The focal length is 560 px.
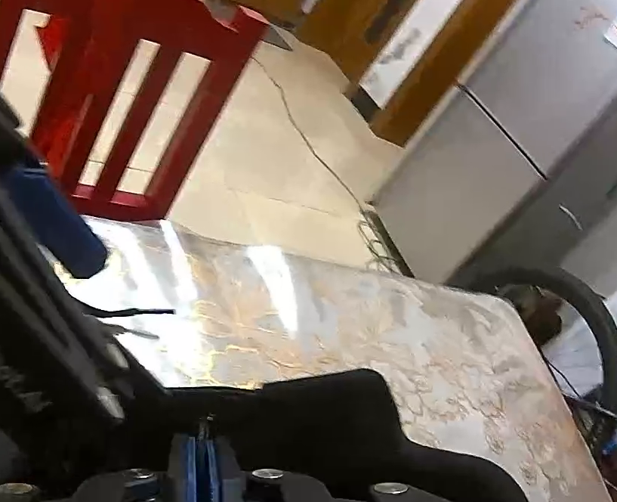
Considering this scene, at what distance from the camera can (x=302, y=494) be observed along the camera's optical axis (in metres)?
0.086

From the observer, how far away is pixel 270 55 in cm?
310.2

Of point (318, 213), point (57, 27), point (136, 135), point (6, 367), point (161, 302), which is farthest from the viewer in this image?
point (318, 213)

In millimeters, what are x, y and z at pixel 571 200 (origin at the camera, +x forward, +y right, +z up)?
(1766, 897, 183)

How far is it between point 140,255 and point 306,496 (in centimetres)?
26.1

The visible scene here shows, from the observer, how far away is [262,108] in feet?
8.078

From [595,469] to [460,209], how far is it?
150.4 centimetres

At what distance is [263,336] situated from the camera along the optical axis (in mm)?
336

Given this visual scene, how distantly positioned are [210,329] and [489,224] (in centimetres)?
165.4

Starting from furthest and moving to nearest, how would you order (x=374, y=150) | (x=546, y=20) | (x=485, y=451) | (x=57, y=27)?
(x=374, y=150)
(x=546, y=20)
(x=57, y=27)
(x=485, y=451)

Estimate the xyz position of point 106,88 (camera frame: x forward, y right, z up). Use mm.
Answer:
(695, -259, 221)

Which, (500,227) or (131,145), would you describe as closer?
(131,145)

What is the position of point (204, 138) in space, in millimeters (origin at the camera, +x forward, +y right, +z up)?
(827, -152, 169)

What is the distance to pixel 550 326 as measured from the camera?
1.595 m

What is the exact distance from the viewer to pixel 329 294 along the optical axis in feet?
1.334

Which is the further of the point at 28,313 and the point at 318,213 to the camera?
the point at 318,213

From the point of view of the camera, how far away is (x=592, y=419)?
1226 millimetres

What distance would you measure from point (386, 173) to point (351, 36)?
1.346 meters

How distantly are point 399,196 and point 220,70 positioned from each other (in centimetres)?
145.1

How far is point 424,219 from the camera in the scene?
2.033 m

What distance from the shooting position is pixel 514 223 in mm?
1776

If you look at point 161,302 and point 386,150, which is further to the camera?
point 386,150

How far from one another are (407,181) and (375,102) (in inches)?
44.69
